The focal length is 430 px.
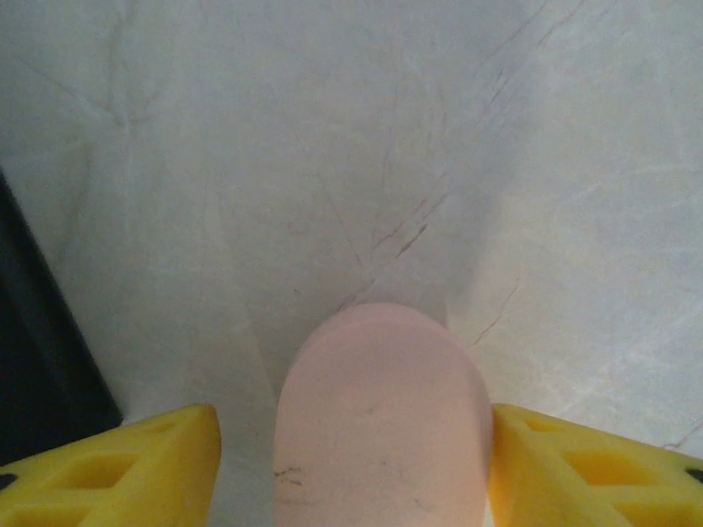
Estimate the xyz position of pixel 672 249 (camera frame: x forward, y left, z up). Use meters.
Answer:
(0.097, -0.074, 0.003)

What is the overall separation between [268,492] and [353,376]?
0.176 ft

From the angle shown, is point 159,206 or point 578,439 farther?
point 159,206

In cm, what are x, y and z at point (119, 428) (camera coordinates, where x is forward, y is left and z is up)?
(7.4, 3.9, -2.8)

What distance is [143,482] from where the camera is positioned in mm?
60

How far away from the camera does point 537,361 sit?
0.101 meters

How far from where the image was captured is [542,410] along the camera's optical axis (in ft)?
0.334

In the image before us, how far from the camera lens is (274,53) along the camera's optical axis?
0.310ft

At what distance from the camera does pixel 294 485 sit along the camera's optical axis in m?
0.076

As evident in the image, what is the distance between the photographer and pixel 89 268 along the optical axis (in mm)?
101

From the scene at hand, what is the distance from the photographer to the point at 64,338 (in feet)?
0.321

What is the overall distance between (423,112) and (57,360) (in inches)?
3.83

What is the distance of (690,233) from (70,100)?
0.470ft

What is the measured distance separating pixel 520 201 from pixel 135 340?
9.6cm

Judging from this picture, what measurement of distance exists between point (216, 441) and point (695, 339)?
110 mm

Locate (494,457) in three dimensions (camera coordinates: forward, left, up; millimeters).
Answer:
(79, -28, -36)

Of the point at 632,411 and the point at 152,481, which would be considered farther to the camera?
the point at 632,411

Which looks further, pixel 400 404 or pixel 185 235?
pixel 185 235

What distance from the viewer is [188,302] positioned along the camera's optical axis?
0.102 meters

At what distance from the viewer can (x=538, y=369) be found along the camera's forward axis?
0.101 meters

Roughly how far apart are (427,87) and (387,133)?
0.043 ft
